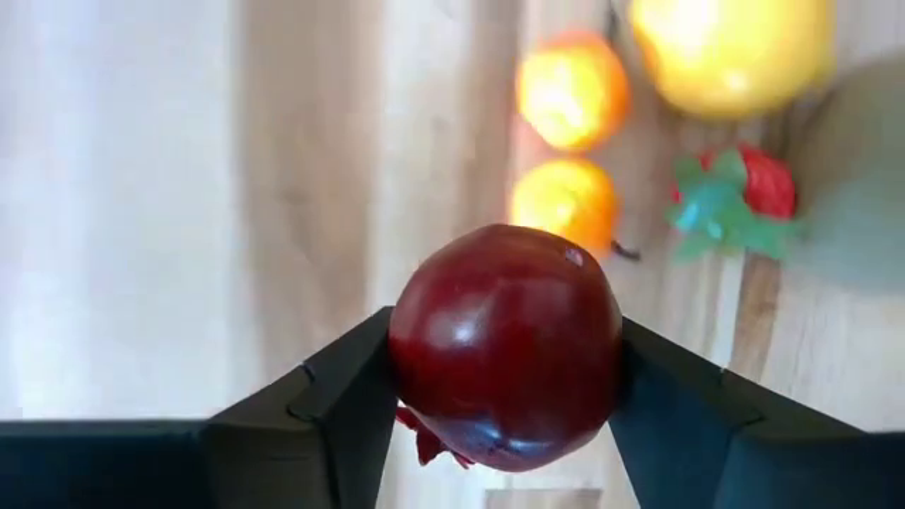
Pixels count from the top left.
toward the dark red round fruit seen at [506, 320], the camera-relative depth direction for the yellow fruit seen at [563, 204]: closer
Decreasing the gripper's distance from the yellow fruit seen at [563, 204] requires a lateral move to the right.
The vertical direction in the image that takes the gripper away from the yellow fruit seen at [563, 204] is down.
